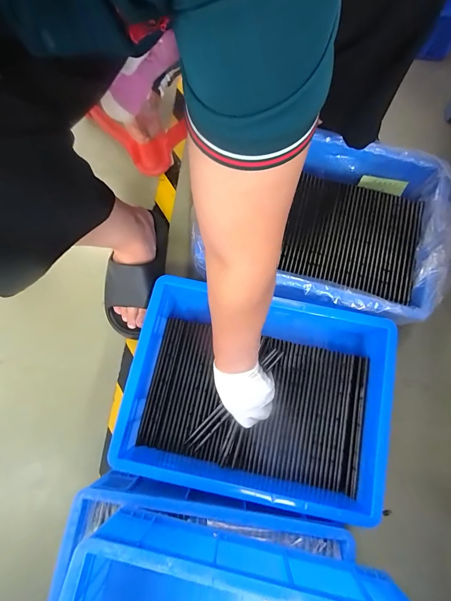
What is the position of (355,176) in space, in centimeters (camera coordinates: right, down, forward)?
(26.6, -25.4, 61.8)

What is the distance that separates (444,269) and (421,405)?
0.272 meters

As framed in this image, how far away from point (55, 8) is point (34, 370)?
65.8 cm

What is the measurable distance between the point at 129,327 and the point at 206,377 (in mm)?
168

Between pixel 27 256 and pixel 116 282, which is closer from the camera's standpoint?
pixel 27 256

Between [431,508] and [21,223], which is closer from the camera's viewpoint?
[21,223]

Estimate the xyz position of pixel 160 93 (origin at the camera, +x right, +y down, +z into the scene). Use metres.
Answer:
(-0.106, -0.342, 0.509)

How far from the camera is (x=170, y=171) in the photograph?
0.688 metres

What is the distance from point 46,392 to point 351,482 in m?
0.614

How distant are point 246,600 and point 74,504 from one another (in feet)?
0.896

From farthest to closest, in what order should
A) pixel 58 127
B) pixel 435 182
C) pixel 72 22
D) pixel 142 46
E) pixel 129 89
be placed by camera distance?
pixel 435 182 > pixel 129 89 > pixel 58 127 > pixel 142 46 > pixel 72 22

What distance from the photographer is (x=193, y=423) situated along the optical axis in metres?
0.552

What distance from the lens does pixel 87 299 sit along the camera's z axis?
2.455 ft

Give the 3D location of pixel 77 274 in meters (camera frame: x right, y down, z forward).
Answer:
(-0.347, -0.062, 0.743)

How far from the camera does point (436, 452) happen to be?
1.869ft

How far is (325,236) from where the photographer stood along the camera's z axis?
1.916 feet

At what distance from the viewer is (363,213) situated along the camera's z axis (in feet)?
1.963

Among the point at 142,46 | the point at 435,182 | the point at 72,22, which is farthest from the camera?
the point at 435,182

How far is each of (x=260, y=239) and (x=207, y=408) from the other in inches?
15.16

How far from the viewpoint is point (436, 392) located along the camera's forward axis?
582 mm

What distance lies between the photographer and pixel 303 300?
0.525 m

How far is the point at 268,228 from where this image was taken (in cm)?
26.3

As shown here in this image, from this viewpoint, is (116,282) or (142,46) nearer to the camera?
(142,46)
